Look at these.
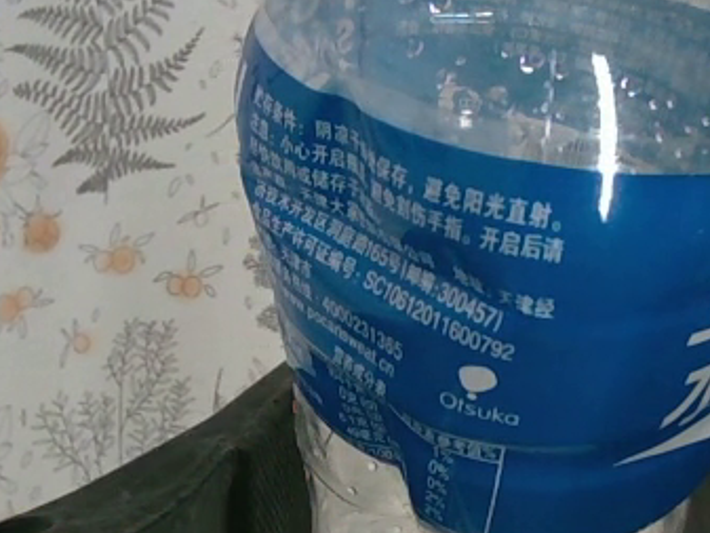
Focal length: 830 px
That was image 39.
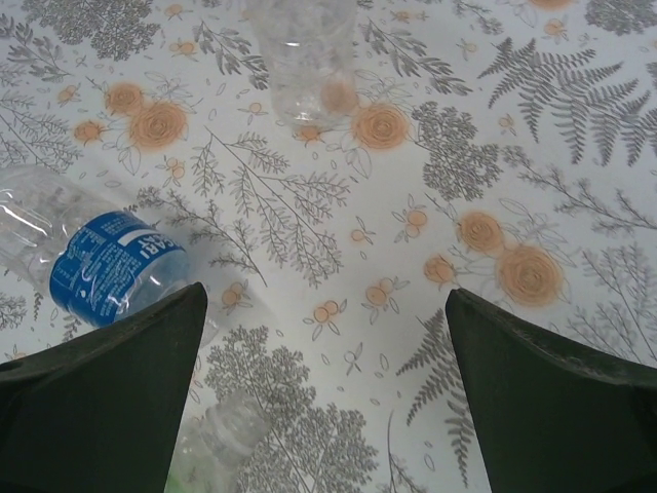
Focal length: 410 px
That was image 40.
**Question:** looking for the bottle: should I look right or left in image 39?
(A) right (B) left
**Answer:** A

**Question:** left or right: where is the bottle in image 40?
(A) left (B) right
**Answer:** A

